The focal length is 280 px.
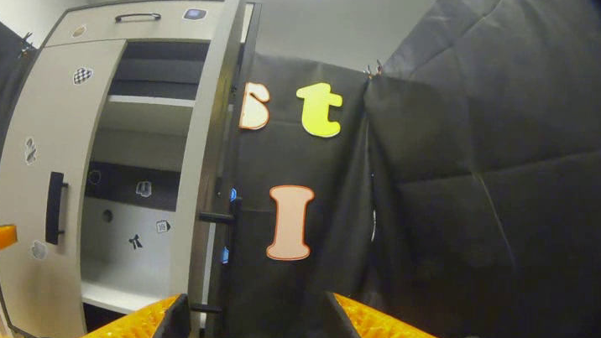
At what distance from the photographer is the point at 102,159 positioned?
201mm

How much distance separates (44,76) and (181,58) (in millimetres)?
109

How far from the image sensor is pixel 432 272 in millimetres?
213

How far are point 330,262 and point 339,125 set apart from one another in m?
0.22

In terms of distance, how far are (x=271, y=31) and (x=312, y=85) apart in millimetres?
147

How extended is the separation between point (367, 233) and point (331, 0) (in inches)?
20.33

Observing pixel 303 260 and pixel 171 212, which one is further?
pixel 303 260

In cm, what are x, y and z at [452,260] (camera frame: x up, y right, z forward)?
(-8.3, 13.2, 19.1)

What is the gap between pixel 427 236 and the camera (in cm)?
22.6

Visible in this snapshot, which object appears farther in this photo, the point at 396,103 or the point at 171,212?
the point at 396,103

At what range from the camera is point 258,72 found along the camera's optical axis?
0.38m

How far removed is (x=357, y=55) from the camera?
483mm

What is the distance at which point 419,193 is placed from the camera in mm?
243

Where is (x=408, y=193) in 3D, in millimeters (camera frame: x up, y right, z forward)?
(-27, 113, 263)

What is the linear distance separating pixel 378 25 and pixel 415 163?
45.8cm

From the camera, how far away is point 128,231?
0.20 m

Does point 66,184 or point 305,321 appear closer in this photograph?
point 66,184

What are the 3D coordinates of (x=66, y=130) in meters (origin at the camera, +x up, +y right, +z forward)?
(0.031, -0.142, 0.118)

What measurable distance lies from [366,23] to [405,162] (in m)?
0.43

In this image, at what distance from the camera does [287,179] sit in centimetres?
36.0

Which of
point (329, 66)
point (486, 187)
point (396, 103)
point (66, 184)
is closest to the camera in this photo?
point (66, 184)

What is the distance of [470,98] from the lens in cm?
16.9

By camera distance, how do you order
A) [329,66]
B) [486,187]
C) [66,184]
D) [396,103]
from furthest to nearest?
[329,66] > [396,103] > [486,187] > [66,184]
